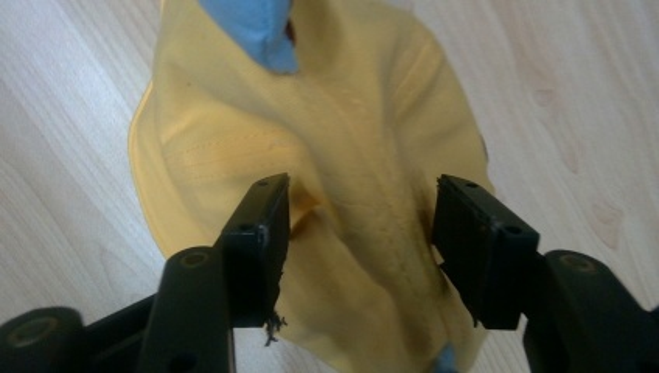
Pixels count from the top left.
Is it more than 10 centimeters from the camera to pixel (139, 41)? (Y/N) Y
